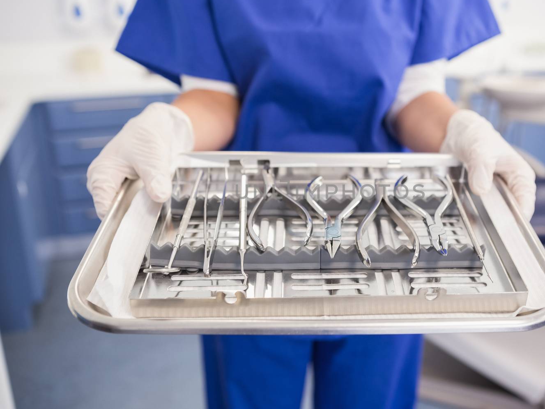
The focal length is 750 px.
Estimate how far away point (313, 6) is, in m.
0.79
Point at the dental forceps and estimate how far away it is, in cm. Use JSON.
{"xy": [217, 223], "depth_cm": 59.7}
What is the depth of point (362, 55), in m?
0.78
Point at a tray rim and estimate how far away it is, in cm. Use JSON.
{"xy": [300, 325], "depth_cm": 49.5}
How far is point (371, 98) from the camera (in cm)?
79.6
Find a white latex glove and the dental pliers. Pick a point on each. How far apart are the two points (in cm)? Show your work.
White latex glove: pixel (141, 155), depth ≈ 63.2 cm
Dental pliers: pixel (395, 218), depth ≈ 61.3 cm
Difference in the image plane ≈ 21.8 cm
Depth difference = 63.2 − 61.3 = 1.9 cm
Total distance = √(difference in the image plane² + depth difference²) = √(21.8² + 1.9²) = 21.9 cm
